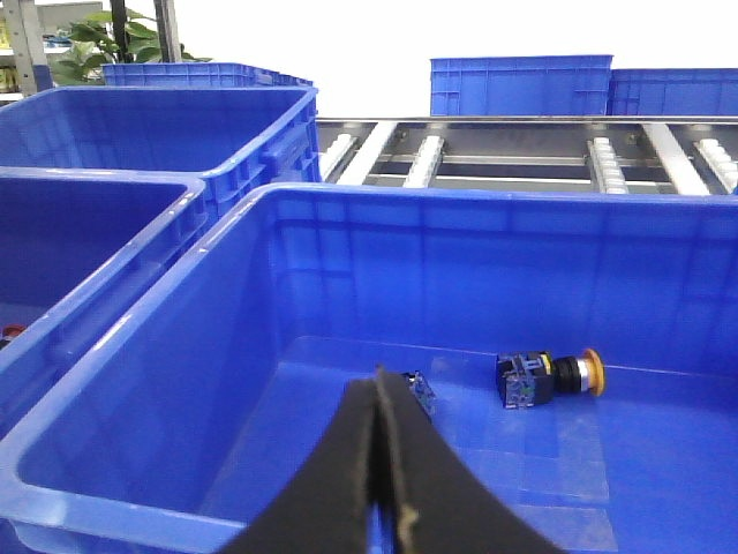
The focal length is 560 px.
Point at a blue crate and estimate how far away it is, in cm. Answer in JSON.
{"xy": [539, 85], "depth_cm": 115.1}
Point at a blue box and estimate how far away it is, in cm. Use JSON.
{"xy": [121, 127], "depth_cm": 82.9}
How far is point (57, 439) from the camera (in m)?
0.26
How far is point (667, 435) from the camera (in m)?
0.41
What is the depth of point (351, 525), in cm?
6.7
